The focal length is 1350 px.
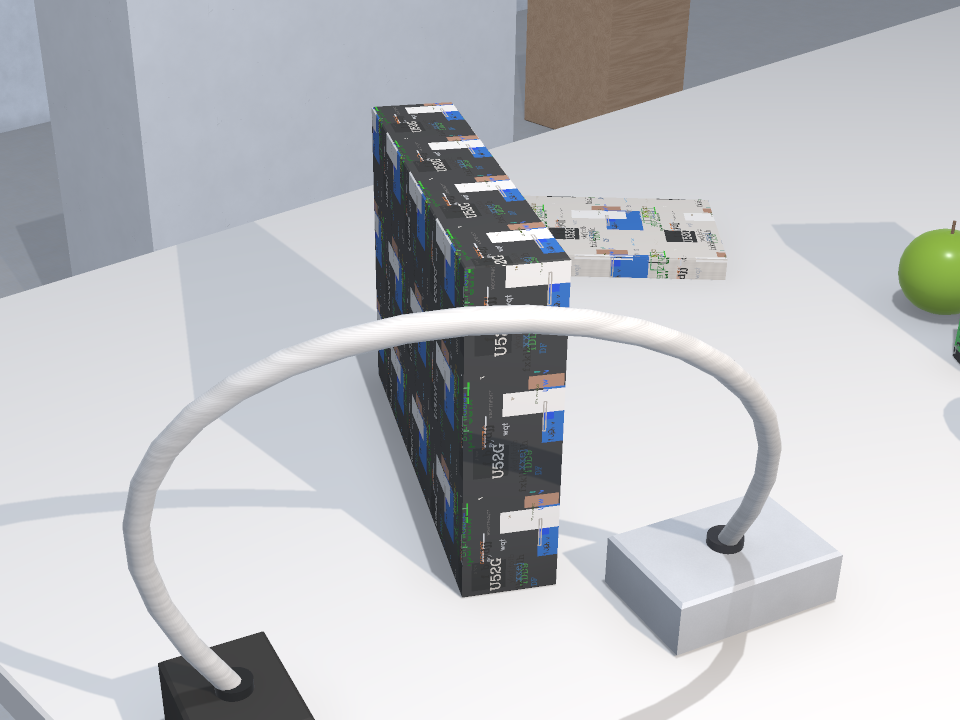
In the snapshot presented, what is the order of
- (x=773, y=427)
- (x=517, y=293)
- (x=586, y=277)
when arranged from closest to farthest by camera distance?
(x=773, y=427) < (x=517, y=293) < (x=586, y=277)

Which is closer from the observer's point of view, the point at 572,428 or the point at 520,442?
the point at 520,442

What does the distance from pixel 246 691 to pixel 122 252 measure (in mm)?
1747

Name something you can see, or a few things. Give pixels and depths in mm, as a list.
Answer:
- book (635,236): 1145 mm

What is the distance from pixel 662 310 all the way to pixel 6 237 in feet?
7.999

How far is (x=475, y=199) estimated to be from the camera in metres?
0.723

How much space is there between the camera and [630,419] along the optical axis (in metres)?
0.907

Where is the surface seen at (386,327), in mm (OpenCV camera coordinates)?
(-33, -12, 483)

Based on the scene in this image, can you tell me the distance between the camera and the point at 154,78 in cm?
205.8

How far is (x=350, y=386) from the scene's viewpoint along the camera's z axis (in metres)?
0.943

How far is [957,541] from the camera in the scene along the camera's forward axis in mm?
787

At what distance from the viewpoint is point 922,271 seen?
1.028 m

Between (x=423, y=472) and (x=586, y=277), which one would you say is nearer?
(x=423, y=472)

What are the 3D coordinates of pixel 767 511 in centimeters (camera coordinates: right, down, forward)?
(16.0, 8.5, 75.2)

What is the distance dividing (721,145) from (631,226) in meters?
0.302

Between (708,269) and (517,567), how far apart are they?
452 millimetres

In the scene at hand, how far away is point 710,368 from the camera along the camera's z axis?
54.2 centimetres

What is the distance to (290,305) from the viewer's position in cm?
105.9
